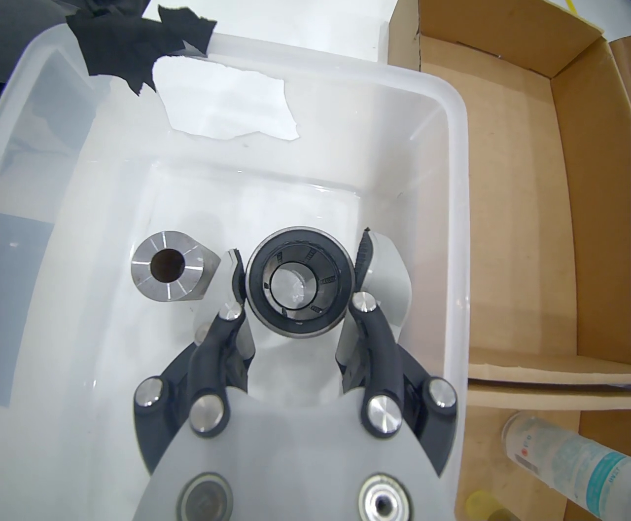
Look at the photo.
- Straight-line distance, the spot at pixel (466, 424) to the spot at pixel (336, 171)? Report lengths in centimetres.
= 21.8
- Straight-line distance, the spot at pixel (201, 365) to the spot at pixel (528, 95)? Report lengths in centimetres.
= 37.9
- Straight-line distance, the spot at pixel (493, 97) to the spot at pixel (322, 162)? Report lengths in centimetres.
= 21.4
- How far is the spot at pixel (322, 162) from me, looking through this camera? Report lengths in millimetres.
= 167
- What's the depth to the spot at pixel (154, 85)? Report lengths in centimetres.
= 11.6
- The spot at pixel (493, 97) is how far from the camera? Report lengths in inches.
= 8.9
